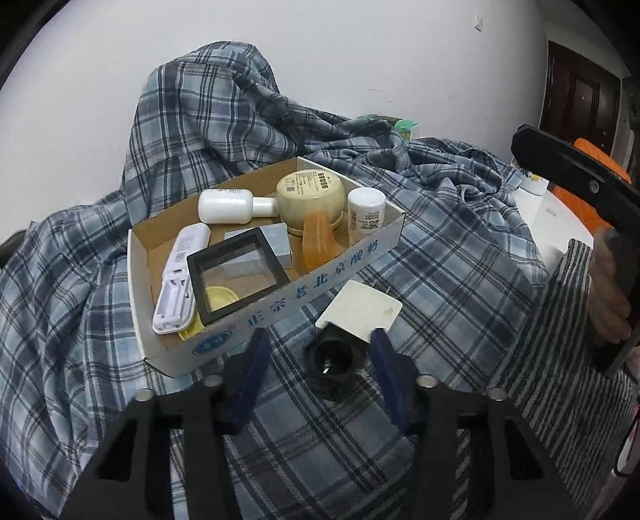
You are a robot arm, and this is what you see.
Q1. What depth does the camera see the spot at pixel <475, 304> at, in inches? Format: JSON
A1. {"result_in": 7.3}

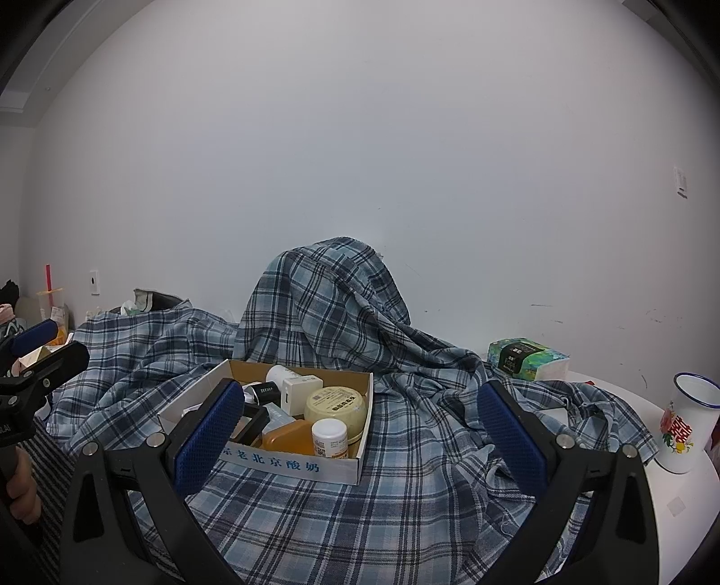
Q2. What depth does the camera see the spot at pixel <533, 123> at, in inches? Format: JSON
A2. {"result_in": 17.2}

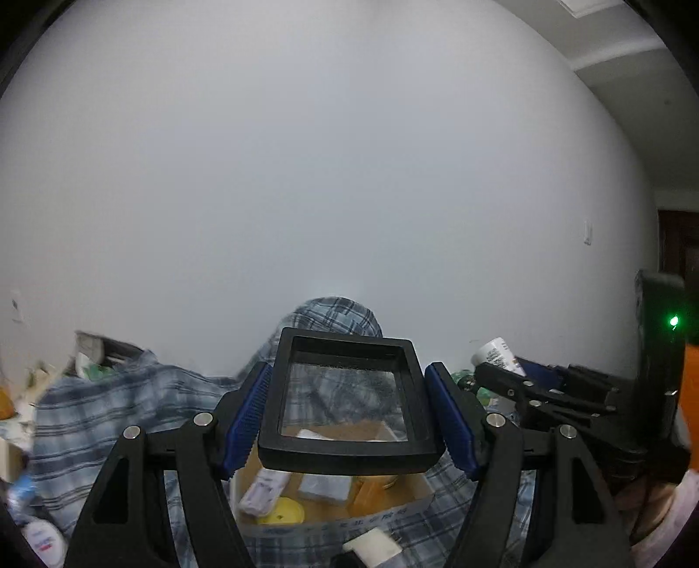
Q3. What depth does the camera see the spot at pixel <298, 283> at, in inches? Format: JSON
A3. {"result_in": 21.2}

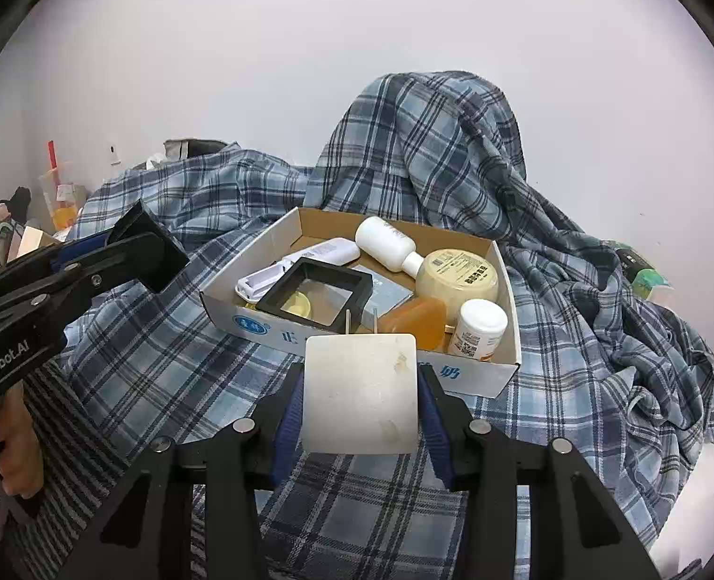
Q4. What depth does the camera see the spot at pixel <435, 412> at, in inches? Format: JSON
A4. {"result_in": 3.5}

